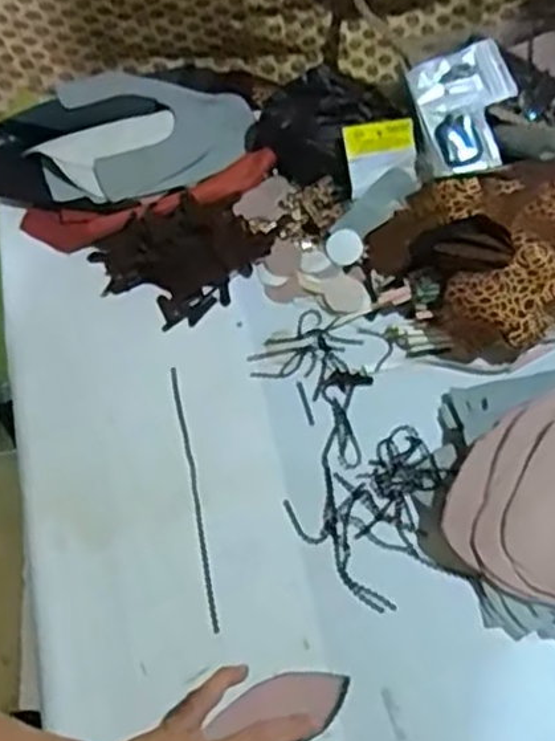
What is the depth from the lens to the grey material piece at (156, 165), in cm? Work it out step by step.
Opposite edges: (63, 106), (249, 106)
Actual size across the view ≈ 20.3 cm
Size in the image = 249 - 63 = 186 px
Focal length ≈ 810 px
Depth = focal length × actual size / size in the image = 810 × 20.3 / 186 = 88.4 cm
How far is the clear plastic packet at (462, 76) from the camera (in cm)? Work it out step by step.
Opposite edges: (413, 103), (507, 65)
Actual size across the view ≈ 10.8 cm
Size in the image = √((507 - 413)² + (103 - 65)²) = 101 px
Depth = focal length × actual size / size in the image = 810 × 10.8 / 101 = 86.6 cm
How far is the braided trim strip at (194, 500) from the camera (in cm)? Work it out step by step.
Opposite edges: (173, 366), (217, 634)
Actual size across the view ≈ 23.3 cm
Size in the image = √((217 - 173)² + (634 - 366)²) = 272 px
Depth = focal length × actual size / size in the image = 810 × 23.3 / 272 = 69.4 cm
